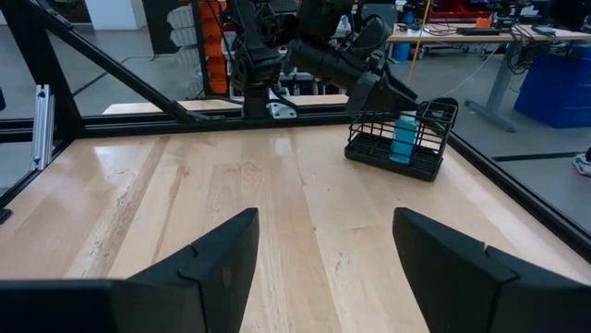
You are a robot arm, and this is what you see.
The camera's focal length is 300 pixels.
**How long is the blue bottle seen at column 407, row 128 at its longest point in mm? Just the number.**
82

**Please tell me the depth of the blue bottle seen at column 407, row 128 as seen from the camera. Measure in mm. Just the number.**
454

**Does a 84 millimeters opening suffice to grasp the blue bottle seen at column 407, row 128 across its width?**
Yes

